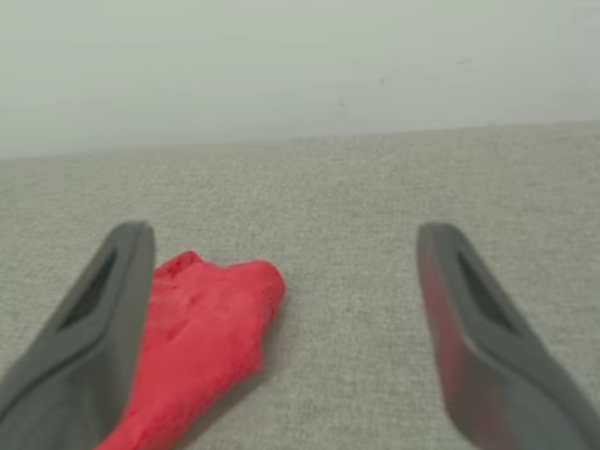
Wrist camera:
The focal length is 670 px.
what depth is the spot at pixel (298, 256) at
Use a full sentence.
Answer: From the viewpoint of this photo, the spot at pixel (298, 256) is 33.3 cm away.
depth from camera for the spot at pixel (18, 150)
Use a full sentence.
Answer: From the lens, the spot at pixel (18, 150) is about 70.1 cm away.
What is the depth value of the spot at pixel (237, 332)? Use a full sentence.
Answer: In camera coordinates, the spot at pixel (237, 332) has a depth of 26.5 cm.
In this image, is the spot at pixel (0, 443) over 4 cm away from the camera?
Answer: yes
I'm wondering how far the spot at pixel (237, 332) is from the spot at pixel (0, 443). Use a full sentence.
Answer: The spot at pixel (0, 443) and the spot at pixel (237, 332) are 19.7 cm apart.
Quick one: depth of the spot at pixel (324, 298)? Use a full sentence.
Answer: The estimated depth of the spot at pixel (324, 298) from the camera is 30.4 cm.
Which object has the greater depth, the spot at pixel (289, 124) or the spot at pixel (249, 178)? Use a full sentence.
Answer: Checking the spot at pixel (289, 124) against the spot at pixel (249, 178), the farther from the camera turns out to be the spot at pixel (289, 124).
